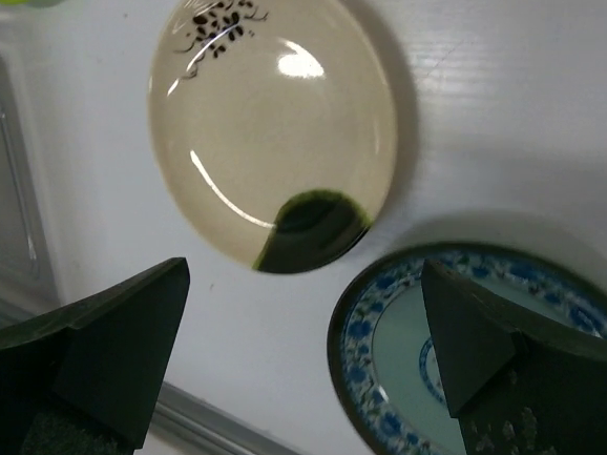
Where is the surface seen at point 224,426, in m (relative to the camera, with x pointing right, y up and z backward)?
(-0.064, -0.160, -0.337)

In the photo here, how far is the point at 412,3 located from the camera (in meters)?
0.17

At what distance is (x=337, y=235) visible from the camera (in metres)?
0.21

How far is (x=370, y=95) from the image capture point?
0.19 metres

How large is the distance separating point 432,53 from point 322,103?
0.186 ft

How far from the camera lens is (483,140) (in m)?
0.17

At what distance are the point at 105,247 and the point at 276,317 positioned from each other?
167mm

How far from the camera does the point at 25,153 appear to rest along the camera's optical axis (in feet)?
1.17

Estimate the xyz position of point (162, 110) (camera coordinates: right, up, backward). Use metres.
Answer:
(-0.087, 0.072, -0.254)

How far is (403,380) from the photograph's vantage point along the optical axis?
0.730ft

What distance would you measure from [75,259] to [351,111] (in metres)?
0.29

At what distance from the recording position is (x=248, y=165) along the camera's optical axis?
236 mm

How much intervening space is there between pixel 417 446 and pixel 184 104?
23.7 cm

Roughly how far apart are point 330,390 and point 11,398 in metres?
0.21

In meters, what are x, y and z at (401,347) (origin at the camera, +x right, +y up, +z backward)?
(0.052, -0.063, -0.217)

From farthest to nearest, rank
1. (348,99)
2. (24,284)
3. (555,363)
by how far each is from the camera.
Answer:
(24,284) → (348,99) → (555,363)

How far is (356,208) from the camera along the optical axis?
0.666 feet

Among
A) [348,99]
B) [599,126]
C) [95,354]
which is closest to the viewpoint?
[95,354]

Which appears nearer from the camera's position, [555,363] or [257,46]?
[555,363]

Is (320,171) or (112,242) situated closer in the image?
(320,171)

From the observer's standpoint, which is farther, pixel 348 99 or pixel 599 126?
pixel 348 99

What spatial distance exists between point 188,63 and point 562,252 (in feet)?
0.70

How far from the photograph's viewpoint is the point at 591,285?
0.16 metres
